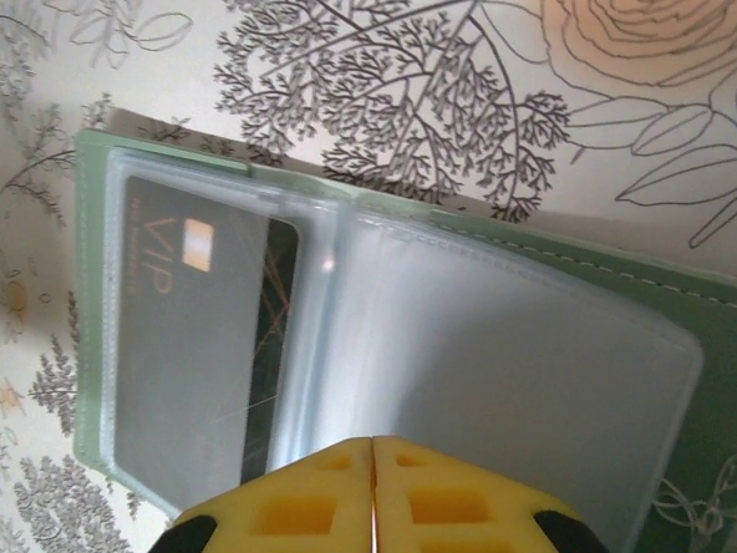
Give me the range from the camera to the spot at pixel [118, 31].
A) 7.7 cm
B) 36.9 cm
C) 12.9 cm
D) 21.8 cm

C

which one is more distant the spot at pixel [283, 82] or the spot at pixel [229, 508]
A) the spot at pixel [283, 82]
B) the spot at pixel [229, 508]

A

Compare the spot at pixel [337, 155] with the spot at pixel [24, 510]: which one is closer to the camera?
A) the spot at pixel [337, 155]
B) the spot at pixel [24, 510]

A

